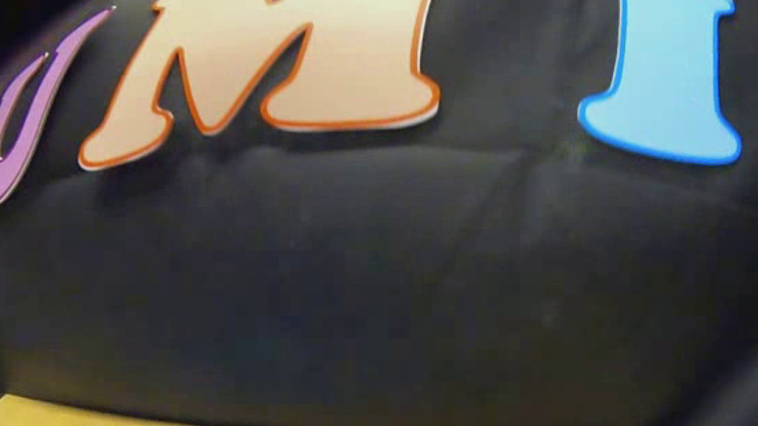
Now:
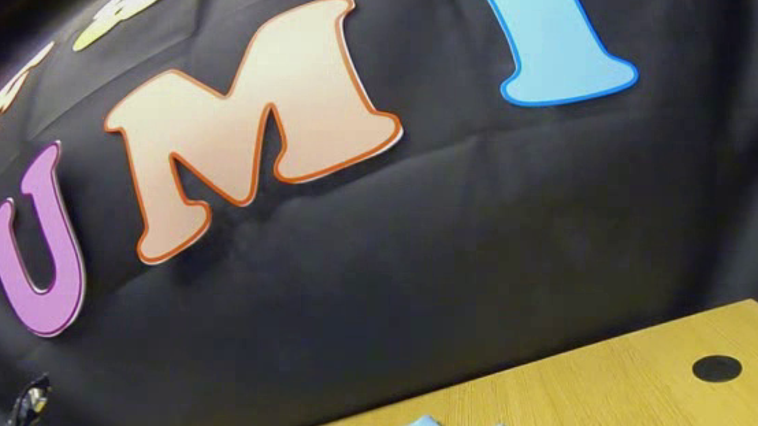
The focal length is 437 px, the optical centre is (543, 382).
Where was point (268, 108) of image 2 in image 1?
[303, 29]
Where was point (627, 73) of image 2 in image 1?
[729, 146]
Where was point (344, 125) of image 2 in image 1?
[373, 78]
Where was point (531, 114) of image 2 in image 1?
[598, 151]
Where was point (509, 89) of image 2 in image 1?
[588, 110]
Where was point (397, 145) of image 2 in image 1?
[420, 126]
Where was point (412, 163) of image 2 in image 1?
[428, 155]
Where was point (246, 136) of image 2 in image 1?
[260, 52]
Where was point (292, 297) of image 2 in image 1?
[212, 269]
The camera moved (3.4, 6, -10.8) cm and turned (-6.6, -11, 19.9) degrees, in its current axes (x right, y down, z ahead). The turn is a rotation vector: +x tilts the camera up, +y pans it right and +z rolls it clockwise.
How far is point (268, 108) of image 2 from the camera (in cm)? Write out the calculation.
In image 1: (303, 29)
Lens distortion: too large to triangulate
Depth ≈ 31.9 cm
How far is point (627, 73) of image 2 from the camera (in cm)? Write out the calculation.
In image 1: (729, 146)
Lens distortion: too large to triangulate
Depth ≈ 39.0 cm
